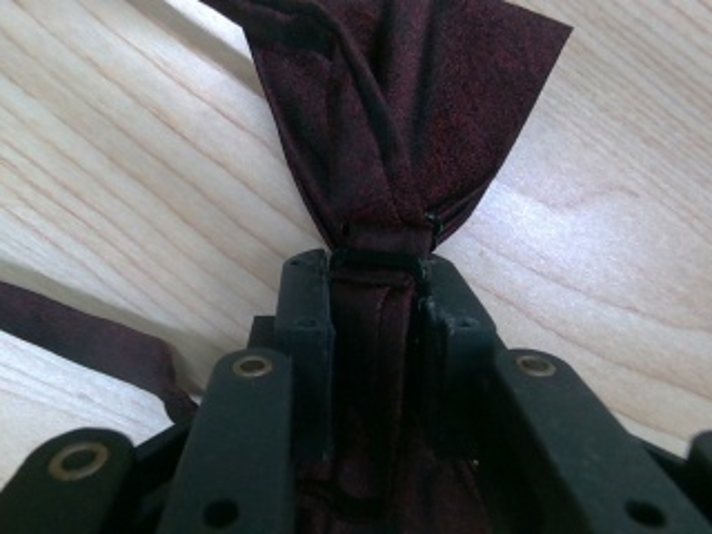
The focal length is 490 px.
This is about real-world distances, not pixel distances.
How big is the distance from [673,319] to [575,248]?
0.028 metres

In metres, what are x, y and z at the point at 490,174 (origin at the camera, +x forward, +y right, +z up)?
(0.095, 0.026, 0.018)

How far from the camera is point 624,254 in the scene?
11.3cm

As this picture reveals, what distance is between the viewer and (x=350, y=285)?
0.084m

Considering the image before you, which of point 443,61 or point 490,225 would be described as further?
point 490,225

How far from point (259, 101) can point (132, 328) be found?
0.194 feet

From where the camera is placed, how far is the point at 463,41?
0.279 ft

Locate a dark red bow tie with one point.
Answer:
[399, 123]

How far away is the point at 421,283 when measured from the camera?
0.287ft

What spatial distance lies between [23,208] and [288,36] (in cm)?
7.3

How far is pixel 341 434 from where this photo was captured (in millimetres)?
88

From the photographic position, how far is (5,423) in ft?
0.359

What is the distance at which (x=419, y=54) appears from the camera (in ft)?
0.279

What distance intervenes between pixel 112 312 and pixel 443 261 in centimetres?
7.6

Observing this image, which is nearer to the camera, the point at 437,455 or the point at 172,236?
the point at 437,455

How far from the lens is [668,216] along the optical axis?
0.368 feet

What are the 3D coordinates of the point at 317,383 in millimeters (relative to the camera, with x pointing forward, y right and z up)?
(74, -6, -18)

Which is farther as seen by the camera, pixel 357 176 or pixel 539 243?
pixel 539 243
